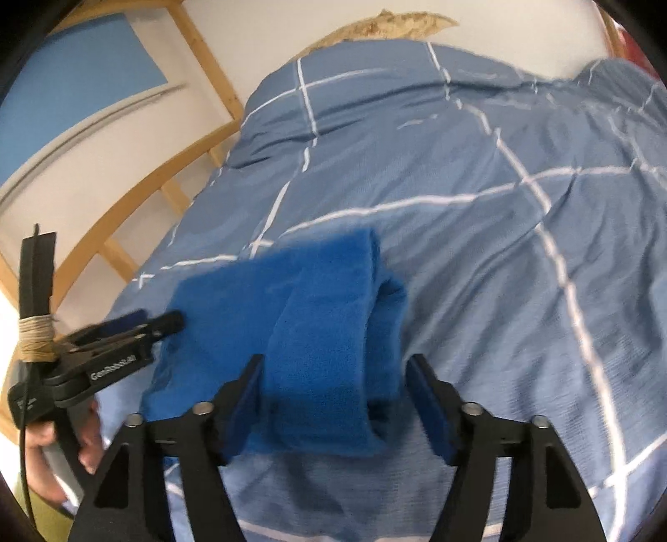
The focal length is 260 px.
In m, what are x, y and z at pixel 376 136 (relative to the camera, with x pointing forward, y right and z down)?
(0.387, 0.069, -0.259)

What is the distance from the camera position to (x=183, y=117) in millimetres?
742

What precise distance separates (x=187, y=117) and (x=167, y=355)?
1.067m

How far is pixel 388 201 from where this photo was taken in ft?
0.835

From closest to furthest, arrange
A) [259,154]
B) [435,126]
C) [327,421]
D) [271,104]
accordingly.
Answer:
1. [327,421]
2. [435,126]
3. [271,104]
4. [259,154]

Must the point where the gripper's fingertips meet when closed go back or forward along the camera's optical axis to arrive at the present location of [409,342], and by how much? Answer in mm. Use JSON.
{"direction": "forward", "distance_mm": 25}

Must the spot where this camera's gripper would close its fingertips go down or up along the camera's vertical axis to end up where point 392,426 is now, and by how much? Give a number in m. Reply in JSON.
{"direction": "down", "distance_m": 0.036}

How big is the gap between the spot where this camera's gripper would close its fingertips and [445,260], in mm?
116

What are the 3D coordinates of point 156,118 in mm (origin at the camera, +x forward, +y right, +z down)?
(631, -675, -635)

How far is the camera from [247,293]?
0.188 metres

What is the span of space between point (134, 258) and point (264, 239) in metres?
0.538

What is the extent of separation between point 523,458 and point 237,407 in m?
0.097

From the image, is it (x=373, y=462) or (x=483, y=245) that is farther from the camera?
(x=483, y=245)

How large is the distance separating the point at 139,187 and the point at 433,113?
0.755 metres

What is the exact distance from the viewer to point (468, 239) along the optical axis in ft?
0.624

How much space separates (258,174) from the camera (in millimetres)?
466

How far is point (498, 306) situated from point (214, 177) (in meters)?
0.756

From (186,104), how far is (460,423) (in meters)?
1.255

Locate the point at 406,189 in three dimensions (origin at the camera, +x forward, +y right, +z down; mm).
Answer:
(252, 74, -103)

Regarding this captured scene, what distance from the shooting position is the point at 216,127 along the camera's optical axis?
907mm

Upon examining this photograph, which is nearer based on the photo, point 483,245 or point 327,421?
point 327,421

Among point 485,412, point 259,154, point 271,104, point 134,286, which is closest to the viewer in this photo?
point 485,412

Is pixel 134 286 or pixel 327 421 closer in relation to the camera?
pixel 327 421

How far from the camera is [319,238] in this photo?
25.6 cm

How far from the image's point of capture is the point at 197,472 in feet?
0.146

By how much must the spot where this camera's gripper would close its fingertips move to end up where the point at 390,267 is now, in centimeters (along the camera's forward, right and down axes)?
(7.7, 4.3, -5.2)

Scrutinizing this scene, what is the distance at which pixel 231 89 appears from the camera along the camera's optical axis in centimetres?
83.8
